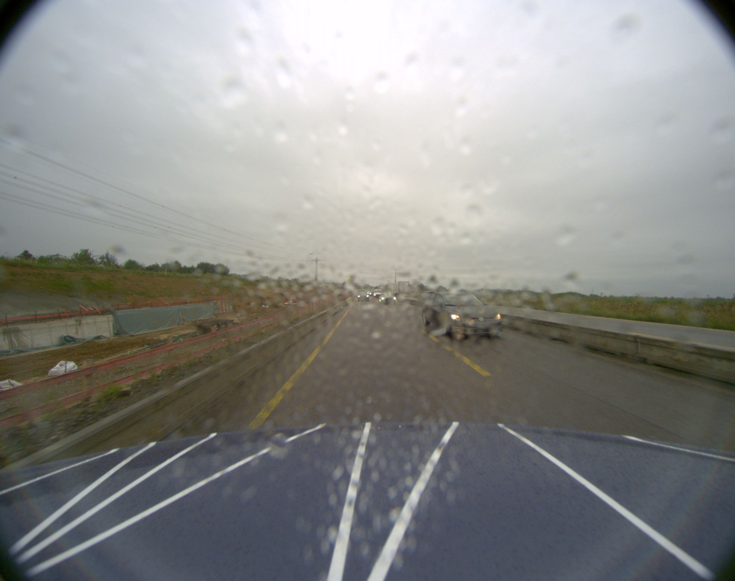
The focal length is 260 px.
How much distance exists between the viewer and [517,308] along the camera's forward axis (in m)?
22.8

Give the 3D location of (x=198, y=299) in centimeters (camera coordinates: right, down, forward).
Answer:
(-3123, 117, 4718)

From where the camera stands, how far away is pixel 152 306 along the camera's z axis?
35485 millimetres

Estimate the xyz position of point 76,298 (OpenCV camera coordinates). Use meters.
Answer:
(-33.45, 0.51, 29.52)

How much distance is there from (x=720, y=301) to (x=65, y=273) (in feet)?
245

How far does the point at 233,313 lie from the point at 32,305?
28253 mm

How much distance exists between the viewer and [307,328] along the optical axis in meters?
9.68

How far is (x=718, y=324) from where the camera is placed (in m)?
10.7

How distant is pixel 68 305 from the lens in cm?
2798

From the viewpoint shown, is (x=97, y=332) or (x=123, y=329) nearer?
(x=97, y=332)

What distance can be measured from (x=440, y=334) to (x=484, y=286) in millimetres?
23384

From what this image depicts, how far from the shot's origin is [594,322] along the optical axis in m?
12.3

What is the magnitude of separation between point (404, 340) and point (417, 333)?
4.18 ft

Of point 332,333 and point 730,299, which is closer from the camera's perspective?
point 332,333

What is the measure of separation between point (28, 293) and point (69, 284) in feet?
14.3

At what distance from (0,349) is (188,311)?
2110 cm

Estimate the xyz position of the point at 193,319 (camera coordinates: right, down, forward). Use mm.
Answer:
(-27361, 4129, 40176)

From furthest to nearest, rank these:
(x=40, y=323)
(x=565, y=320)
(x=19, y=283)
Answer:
(x=19, y=283)
(x=40, y=323)
(x=565, y=320)

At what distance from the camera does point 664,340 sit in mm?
7720

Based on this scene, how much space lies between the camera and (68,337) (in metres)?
24.9

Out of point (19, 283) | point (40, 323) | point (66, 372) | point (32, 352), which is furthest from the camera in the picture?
point (19, 283)

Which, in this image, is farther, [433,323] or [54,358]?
[54,358]

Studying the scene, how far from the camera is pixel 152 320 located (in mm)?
34590
